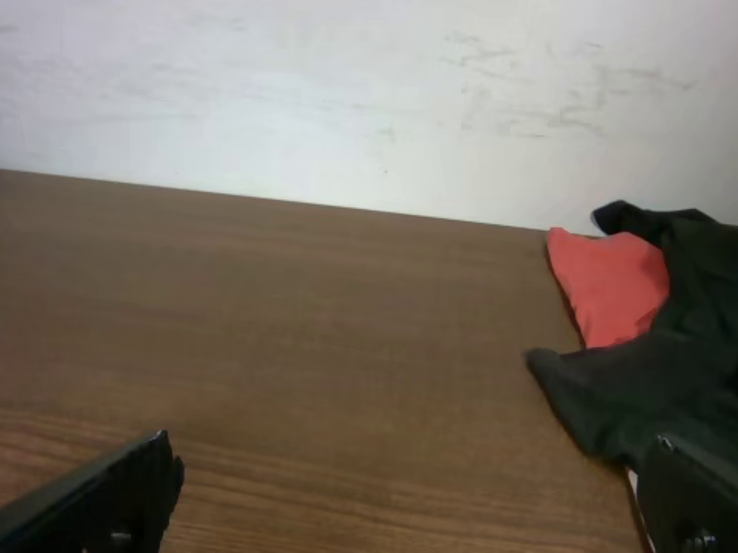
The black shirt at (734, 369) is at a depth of 35.7 centimetres.
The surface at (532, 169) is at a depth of 57.5 centimetres.
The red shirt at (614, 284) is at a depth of 47.1 centimetres.
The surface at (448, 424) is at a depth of 32.5 centimetres.
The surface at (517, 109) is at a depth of 54.5 centimetres.
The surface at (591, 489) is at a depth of 28.2 centimetres.
